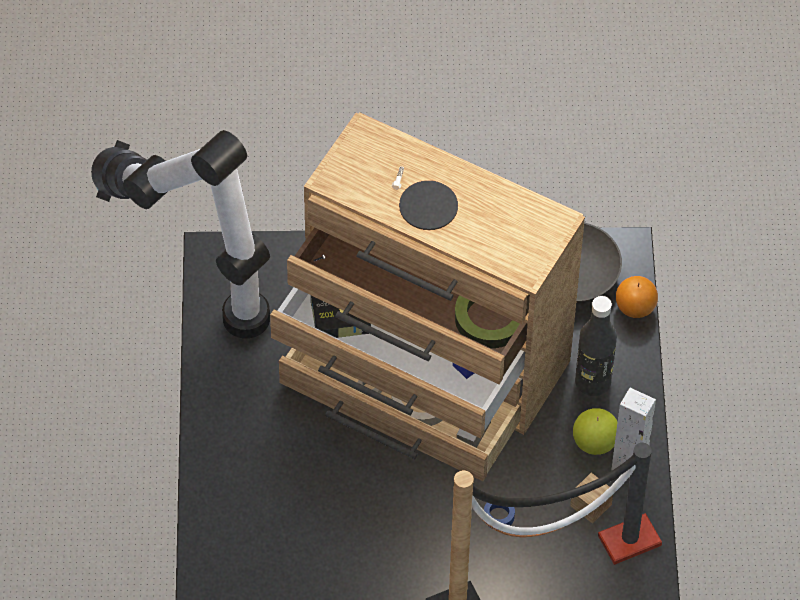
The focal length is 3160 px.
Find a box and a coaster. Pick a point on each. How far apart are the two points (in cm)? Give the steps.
Box: at (632, 425), depth ≈ 498.3 cm
Coaster: at (428, 205), depth ≈ 489.4 cm
Gap in the image plane ≈ 47.1 cm
Depth gap = 498.3 − 489.4 = 8.9 cm
Distance = √(gap in the image plane² + depth gap²) = √(47.1² + 8.9²) = 47.9 cm
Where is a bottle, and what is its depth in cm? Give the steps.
Location: (596, 350)
Opposite edges: (579, 344), (615, 348)
Span in pixels = √((615 − 579)² + (348 − 344)²) = 36 px
Actual span ≈ 5.8 cm
Depth = focal length × actual span / span in pixels = 3160 × 5.8 / 36 = 509.1 cm
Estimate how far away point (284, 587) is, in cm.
500.2
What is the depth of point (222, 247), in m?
5.36
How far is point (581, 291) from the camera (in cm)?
530.9
